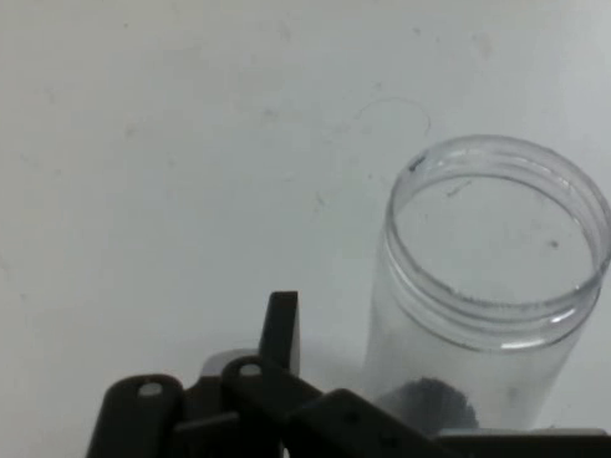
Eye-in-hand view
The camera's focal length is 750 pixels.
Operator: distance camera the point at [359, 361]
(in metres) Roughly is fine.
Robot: Its depth is about 0.37 metres.
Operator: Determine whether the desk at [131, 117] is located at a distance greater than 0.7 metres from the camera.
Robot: No
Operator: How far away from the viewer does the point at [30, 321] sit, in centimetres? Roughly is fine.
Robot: The camera is 39 centimetres from the point at [30, 321].
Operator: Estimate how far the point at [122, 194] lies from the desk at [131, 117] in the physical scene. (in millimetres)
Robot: About 64 millimetres.
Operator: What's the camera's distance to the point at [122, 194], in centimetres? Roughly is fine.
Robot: 44 centimetres or so.
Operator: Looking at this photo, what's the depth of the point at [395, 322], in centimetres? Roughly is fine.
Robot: Approximately 21 centimetres.
